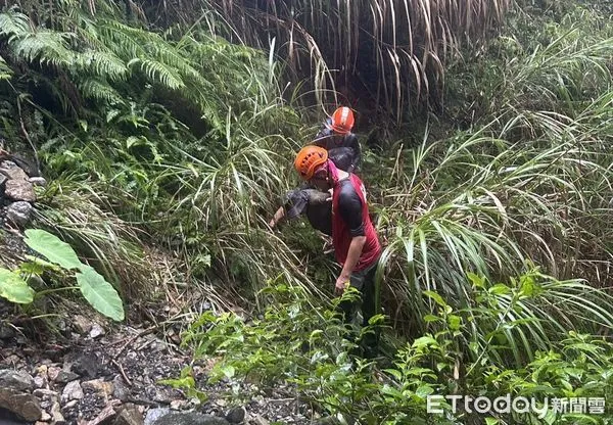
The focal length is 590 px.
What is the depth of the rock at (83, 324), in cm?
264.8
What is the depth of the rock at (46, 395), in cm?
228.1
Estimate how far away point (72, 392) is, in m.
2.344
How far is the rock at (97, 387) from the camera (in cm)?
240.3
